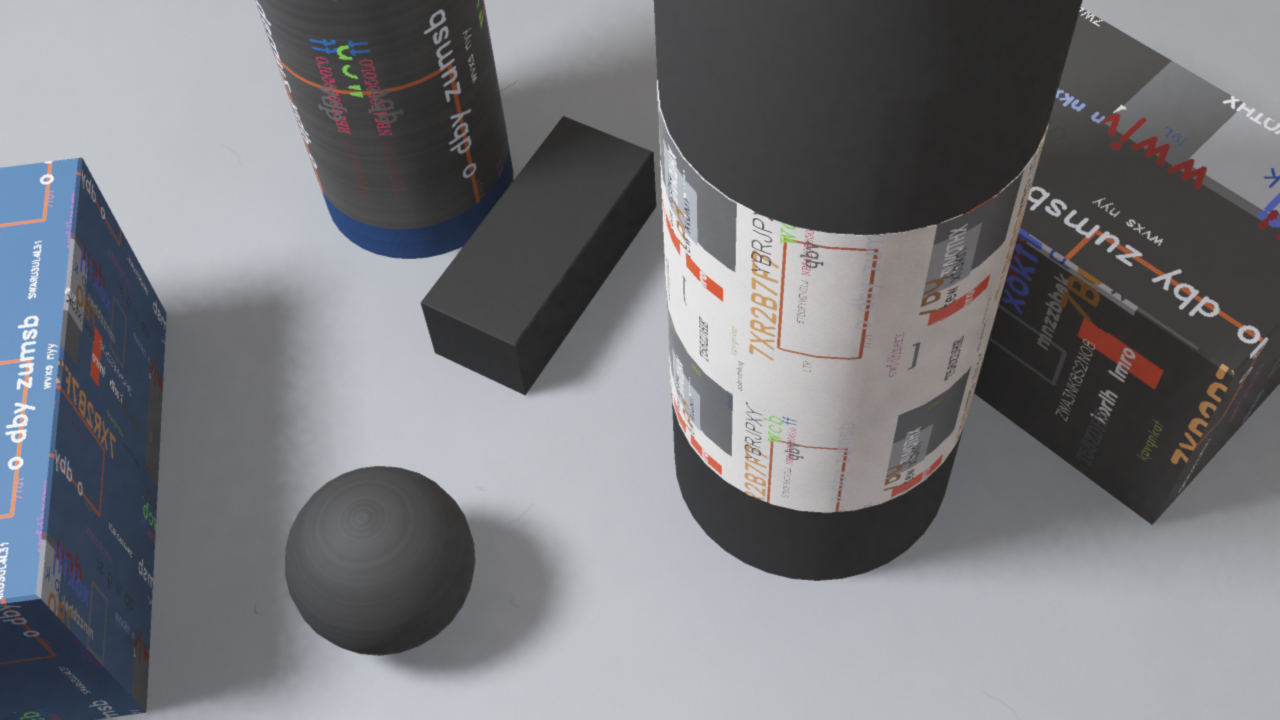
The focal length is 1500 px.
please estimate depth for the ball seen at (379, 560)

35.6 cm.

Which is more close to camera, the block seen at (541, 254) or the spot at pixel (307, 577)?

The spot at pixel (307, 577).

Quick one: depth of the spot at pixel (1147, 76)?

38.7 cm.

